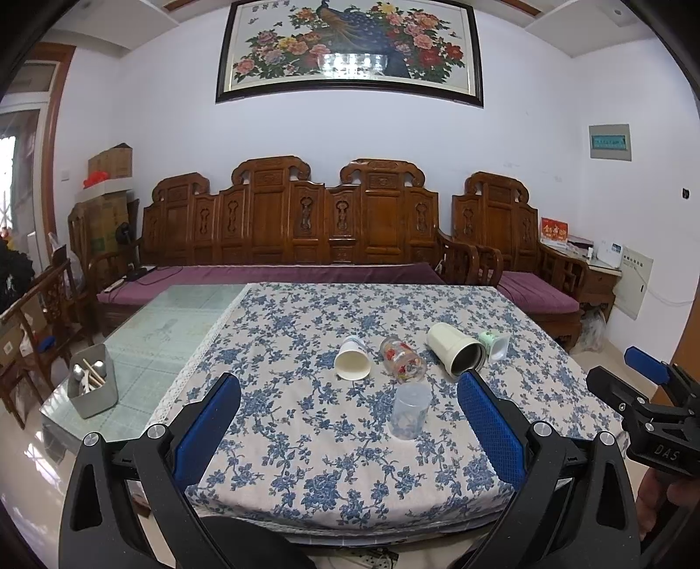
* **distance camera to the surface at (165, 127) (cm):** 136
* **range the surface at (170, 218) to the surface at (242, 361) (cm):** 161
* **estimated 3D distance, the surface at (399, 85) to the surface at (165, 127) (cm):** 170
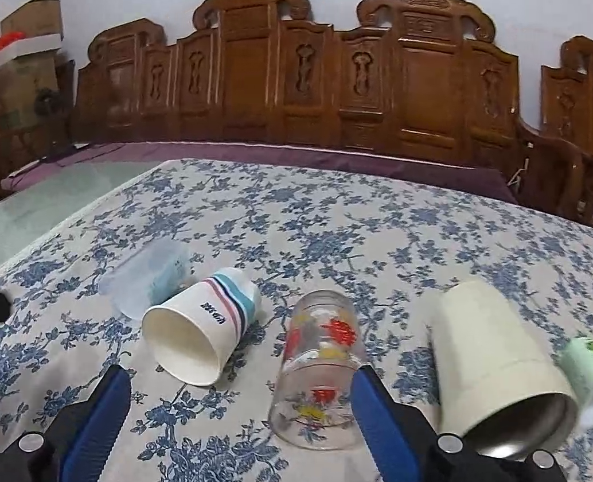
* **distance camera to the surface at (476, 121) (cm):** 111
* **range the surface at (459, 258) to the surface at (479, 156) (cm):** 90
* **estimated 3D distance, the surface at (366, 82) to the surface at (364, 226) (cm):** 93
